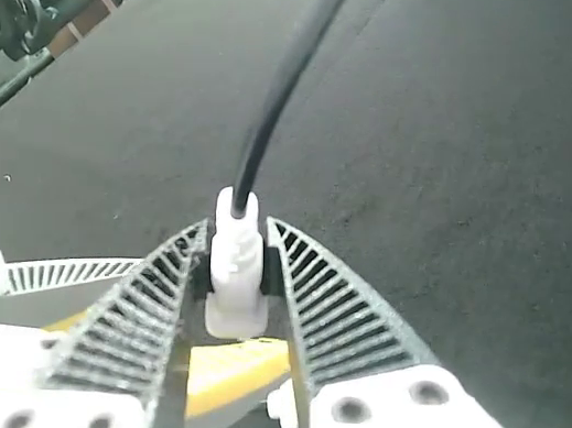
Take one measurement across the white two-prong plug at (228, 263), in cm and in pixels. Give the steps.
Real size ≈ 1.2 cm
Edges: (211, 263), (262, 263)
Apparent size = 262 − 211 = 51 px
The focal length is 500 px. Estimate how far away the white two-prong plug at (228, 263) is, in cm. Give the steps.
Depth = focal length × real size ÷ apparent size = 500 × 1.2 ÷ 51 = 11.8 cm
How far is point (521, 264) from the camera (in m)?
0.237
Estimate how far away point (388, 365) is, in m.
0.085
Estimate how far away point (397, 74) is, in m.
0.372
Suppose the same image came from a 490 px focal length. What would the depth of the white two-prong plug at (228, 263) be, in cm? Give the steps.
Depth = focal length × real size ÷ apparent size = 490 × 1.2 ÷ 51 = 11.5 cm
